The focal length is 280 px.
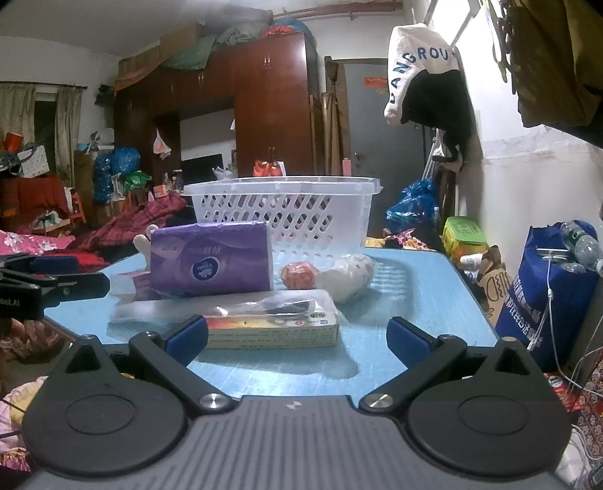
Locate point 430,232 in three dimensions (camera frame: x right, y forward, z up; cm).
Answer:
(64.9, 129.1, 10.0)

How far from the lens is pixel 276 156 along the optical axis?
2575mm

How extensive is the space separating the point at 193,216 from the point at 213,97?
171.8 centimetres

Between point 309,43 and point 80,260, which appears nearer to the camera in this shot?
point 80,260

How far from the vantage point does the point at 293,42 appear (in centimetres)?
218.5

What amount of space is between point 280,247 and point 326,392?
23.2 cm

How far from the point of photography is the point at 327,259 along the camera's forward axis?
1.216ft

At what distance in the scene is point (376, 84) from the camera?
7.886ft

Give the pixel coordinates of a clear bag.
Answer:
[264, 303]

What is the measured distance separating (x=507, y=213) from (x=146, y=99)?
3.71m

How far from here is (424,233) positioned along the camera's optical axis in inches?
50.50

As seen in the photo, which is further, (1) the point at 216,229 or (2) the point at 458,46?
(2) the point at 458,46

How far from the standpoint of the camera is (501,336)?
579 millimetres

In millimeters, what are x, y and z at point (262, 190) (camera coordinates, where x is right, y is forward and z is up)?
(-47, 349, 78)

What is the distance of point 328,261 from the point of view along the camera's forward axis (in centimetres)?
37.0

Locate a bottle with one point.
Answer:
(582, 241)

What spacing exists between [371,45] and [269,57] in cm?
117.6

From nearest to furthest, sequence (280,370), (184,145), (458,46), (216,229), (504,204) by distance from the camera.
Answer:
(280,370), (216,229), (504,204), (458,46), (184,145)

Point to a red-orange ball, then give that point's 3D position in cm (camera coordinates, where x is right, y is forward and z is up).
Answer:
(298,275), at (-0.2, 32.8, -2.7)

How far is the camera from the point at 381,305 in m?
0.30
